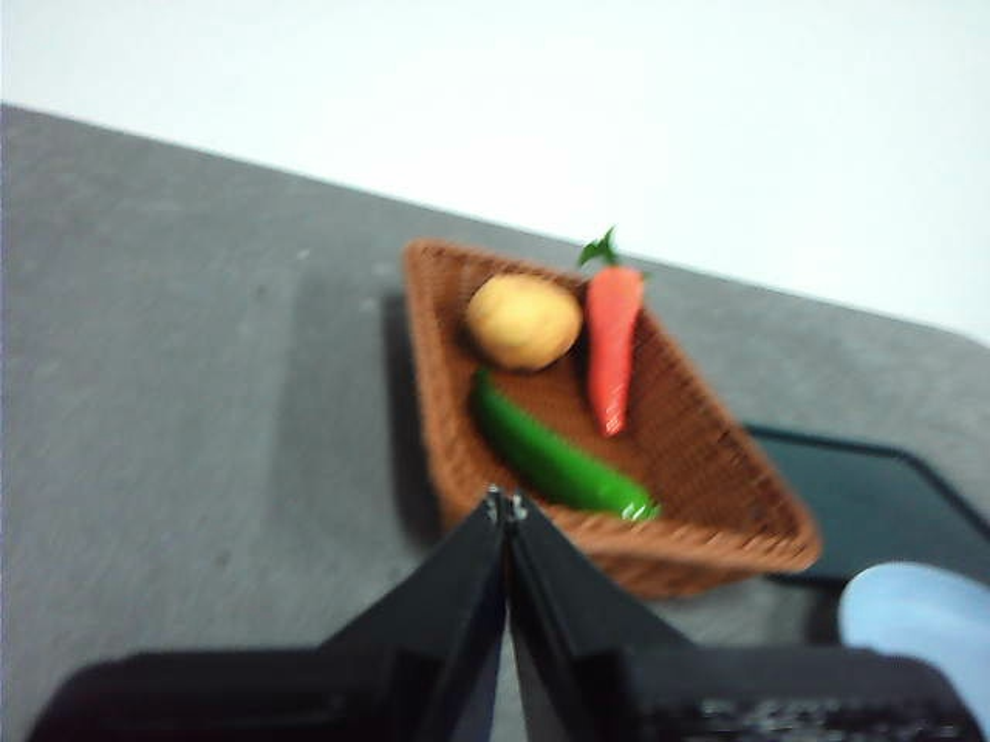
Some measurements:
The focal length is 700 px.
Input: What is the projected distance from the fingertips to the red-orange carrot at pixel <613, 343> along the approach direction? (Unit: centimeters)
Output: 35.7 centimeters in the pointing direction.
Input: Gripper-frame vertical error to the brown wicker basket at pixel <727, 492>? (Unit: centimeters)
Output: Move 12.6 centimeters down.
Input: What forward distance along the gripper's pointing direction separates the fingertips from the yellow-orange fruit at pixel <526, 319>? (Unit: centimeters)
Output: 33.2 centimeters.
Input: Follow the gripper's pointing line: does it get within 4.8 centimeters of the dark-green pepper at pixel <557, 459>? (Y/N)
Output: N
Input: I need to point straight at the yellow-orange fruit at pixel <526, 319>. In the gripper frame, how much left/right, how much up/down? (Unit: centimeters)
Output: The gripper should go 1.2 centimeters to the right and 5.6 centimeters down.
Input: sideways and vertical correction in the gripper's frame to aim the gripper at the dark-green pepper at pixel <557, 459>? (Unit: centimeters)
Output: The alignment correction needed for the dark-green pepper at pixel <557, 459> in the gripper frame is 2.6 centimeters to the right and 10.1 centimeters down.
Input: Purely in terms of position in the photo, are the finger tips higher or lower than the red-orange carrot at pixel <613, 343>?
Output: The finger tips are lower in the photo.
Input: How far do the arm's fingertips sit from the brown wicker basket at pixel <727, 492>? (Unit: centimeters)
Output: 29.1 centimeters from the fingertips.
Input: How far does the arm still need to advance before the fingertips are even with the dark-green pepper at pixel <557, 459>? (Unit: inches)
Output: It's 8.8 inches.
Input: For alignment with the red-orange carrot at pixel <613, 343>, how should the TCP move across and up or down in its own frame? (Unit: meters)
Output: In gripper coordinates, pointing the fingers straight at the red-orange carrot at pixel <613, 343> calls for a shift of 0.073 meters to the right and 0.081 meters down.
